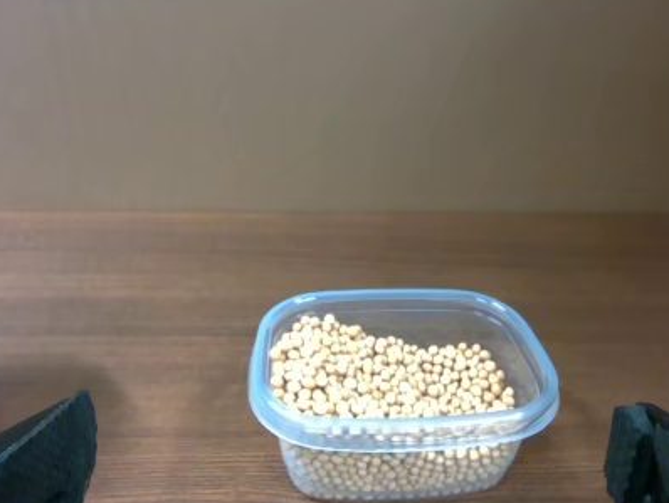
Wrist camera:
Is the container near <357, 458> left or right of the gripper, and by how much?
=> 0.1 inches to the left
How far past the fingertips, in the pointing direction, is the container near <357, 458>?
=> 4.8 inches
